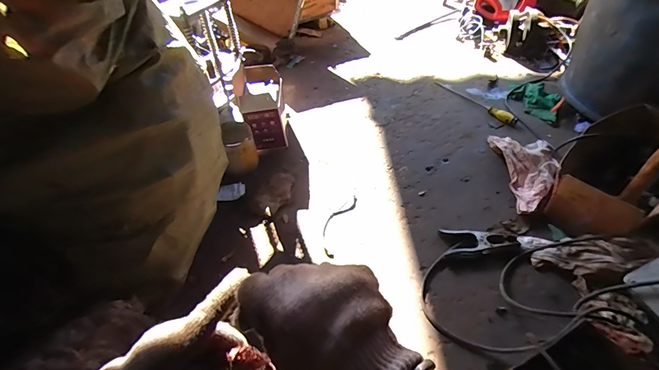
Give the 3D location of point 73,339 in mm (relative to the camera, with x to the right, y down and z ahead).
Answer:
(-526, 319, 728)

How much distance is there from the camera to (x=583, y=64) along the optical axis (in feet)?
3.78

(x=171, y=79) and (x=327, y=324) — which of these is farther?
(x=171, y=79)

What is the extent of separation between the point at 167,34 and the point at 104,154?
27.6 centimetres

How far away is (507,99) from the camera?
135.0 cm

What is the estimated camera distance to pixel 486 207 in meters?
1.03

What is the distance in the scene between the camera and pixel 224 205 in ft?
3.69

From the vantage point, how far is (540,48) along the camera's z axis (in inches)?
59.34

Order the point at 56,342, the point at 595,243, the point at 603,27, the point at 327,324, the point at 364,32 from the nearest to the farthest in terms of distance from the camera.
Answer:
the point at 327,324 → the point at 56,342 → the point at 595,243 → the point at 603,27 → the point at 364,32

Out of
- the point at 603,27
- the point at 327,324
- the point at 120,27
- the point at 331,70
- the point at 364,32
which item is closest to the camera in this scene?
the point at 327,324

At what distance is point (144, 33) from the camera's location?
0.69m

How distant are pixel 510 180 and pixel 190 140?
0.90m

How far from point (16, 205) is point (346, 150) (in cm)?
91.4

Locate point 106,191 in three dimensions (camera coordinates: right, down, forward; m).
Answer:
(-0.466, 0.014, 0.739)

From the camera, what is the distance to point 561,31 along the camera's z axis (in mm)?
1495

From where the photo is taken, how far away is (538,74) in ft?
4.72

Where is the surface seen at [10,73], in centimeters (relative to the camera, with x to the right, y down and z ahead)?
(-43.7, -15.3, 48.5)

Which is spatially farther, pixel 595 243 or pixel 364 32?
pixel 364 32

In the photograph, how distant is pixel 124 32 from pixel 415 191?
847 millimetres

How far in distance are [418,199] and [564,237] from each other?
38.5 centimetres

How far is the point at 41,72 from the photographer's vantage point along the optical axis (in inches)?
19.61

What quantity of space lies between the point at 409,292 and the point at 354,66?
3.778ft

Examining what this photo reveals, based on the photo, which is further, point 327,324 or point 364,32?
point 364,32
